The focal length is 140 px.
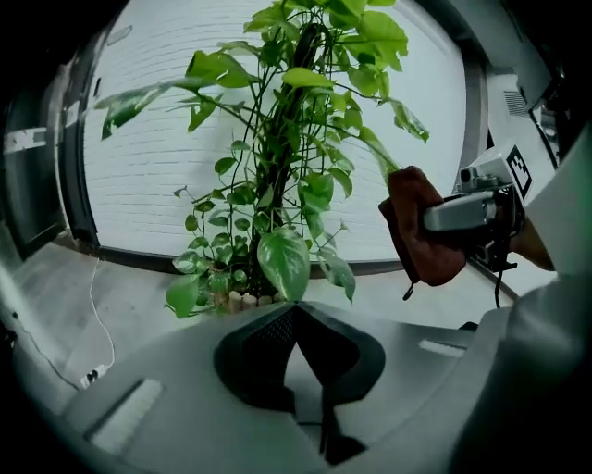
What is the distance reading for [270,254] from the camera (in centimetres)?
29.1

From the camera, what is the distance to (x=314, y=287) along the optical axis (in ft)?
3.431

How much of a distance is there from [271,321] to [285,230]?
0.900 feet

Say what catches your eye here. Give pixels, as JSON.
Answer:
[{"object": "brick wall", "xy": [148, 185]}]

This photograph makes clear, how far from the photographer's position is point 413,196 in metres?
0.115

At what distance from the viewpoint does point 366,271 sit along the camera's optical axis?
127.5 centimetres

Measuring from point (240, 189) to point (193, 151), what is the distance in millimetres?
484

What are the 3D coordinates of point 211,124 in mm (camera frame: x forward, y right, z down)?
(527, -432, -562)

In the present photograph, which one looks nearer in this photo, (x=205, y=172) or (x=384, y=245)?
(x=205, y=172)

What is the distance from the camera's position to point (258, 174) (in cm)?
42.0

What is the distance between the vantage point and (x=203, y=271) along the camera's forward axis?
39.9 cm

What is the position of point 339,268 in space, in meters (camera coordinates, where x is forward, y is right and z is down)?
(0.401, 0.125, 0.099)

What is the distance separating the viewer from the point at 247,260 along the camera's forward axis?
20.27 inches

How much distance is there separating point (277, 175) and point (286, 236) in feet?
0.672

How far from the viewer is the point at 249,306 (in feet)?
1.411

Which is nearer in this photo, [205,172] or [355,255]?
[205,172]

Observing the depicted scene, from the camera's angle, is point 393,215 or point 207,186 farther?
point 207,186

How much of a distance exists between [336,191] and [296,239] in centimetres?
65.5
